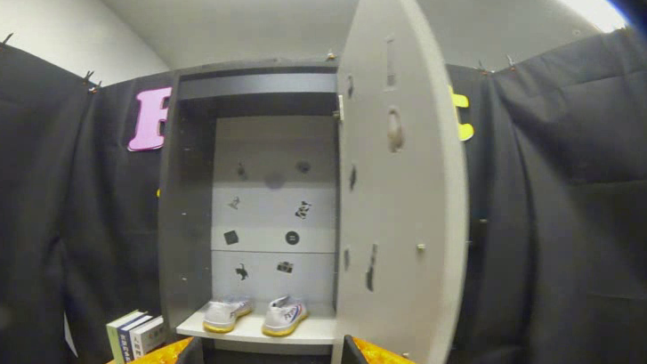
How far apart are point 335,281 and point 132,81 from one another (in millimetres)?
1173

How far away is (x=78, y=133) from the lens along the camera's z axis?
34.34 inches

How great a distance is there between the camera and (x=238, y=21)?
66.72 inches

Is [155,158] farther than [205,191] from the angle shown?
Yes

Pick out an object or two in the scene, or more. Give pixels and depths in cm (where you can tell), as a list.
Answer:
- shoe cabinet (190, 197): 60.7 cm
- pale shelf (318, 332): 49.9 cm
- cabinet door (403, 205)

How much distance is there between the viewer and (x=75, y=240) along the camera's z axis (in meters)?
0.752

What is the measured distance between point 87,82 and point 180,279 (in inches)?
46.95

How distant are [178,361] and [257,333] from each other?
1.505 ft

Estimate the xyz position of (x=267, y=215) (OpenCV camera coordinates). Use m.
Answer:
(-0.156, 0.103, 0.787)

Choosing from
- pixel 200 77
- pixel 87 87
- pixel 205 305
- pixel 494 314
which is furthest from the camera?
pixel 87 87

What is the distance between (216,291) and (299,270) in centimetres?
24.8

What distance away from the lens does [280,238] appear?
77.2 cm

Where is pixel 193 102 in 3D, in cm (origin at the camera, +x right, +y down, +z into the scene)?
(-25.7, -19.7, 54.0)

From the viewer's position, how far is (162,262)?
45.6 cm

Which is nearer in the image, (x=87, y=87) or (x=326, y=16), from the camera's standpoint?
(x=87, y=87)

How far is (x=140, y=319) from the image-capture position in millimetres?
557

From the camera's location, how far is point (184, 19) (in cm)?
158.7

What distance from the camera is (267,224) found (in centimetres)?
78.0
